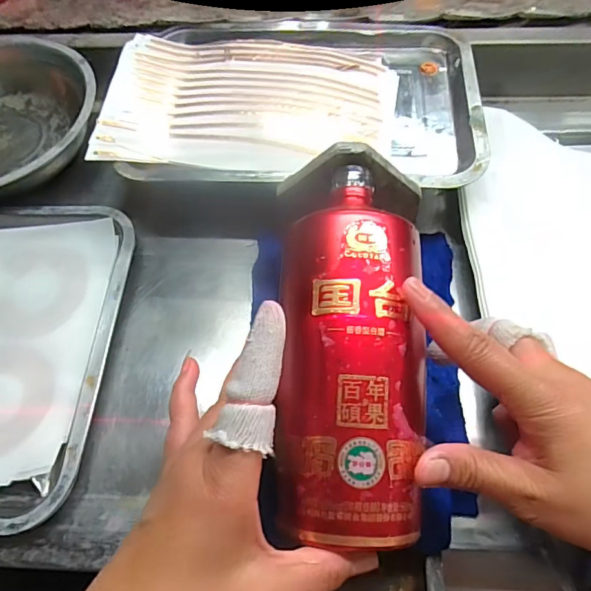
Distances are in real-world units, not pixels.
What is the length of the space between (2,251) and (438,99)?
410 millimetres

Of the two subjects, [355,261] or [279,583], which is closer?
[279,583]

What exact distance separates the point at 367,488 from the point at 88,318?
260 millimetres

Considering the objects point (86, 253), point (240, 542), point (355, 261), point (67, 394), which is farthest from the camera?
point (86, 253)

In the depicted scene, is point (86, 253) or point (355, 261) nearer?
point (355, 261)

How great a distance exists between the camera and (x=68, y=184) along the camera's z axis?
460 mm

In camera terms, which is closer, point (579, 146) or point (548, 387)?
point (548, 387)

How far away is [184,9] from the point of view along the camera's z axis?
54.7 cm

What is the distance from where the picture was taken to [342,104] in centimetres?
42.6

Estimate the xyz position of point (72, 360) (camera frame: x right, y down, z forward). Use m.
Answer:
(-0.168, 0.049, 0.366)

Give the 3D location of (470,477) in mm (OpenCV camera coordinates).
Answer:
(83, 86, 231)

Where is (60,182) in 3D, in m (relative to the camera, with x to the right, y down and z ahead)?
(-0.222, -0.107, 0.459)

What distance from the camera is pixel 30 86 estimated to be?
50.2 cm

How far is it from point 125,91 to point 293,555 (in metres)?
0.389

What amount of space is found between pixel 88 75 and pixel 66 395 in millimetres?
305

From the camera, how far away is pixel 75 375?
0.361 metres

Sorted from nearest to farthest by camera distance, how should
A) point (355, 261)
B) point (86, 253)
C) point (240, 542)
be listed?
point (240, 542) → point (355, 261) → point (86, 253)

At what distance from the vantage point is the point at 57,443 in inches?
13.29

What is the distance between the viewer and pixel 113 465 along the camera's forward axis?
1.109ft

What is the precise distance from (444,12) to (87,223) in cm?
42.6

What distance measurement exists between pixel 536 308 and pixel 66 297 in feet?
1.259

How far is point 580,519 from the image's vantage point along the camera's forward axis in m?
0.215

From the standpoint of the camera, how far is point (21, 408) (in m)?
0.353
